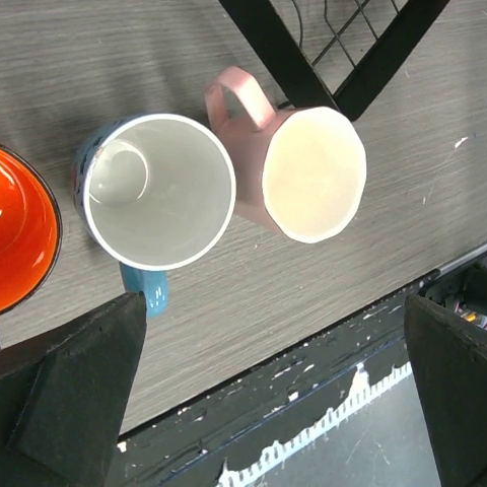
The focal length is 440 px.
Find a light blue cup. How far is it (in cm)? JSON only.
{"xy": [153, 180], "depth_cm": 32.0}
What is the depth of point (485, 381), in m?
0.089
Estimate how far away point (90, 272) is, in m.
0.316
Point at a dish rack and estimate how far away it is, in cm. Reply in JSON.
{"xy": [365, 32], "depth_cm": 38.1}
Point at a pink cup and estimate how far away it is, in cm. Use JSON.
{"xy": [294, 147], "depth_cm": 28.2}
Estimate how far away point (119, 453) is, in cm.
36.4
